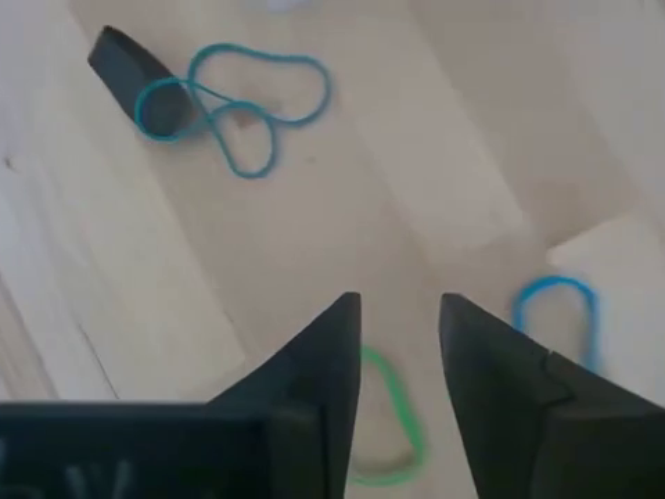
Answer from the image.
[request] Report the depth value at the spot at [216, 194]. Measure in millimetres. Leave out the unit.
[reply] 211
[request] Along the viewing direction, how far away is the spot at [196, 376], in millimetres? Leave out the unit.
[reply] 211
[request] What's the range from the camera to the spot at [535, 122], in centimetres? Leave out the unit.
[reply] 19.2
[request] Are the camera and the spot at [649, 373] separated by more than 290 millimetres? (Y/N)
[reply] N.
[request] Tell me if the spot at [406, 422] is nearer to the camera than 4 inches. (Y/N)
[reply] N.
